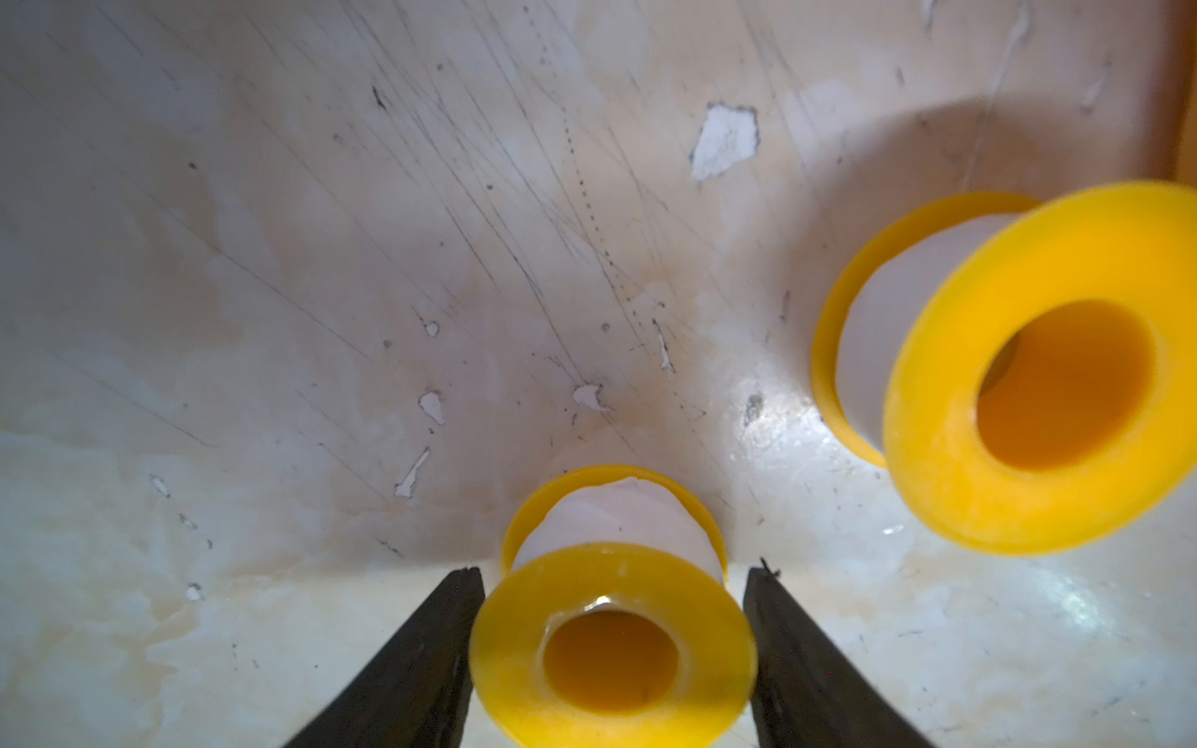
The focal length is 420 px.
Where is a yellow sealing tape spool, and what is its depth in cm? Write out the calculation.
Location: (658, 676)
Edges: (482, 606), (738, 606)
Apparent size = 738 − 482 = 256 px
Actual size ≈ 4.7 cm
Depth = focal length × actual size / apparent size = 420 × 4.7 / 256 = 7.7 cm
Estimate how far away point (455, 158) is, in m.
0.08
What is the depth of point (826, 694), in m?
0.06
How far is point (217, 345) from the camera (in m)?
0.09
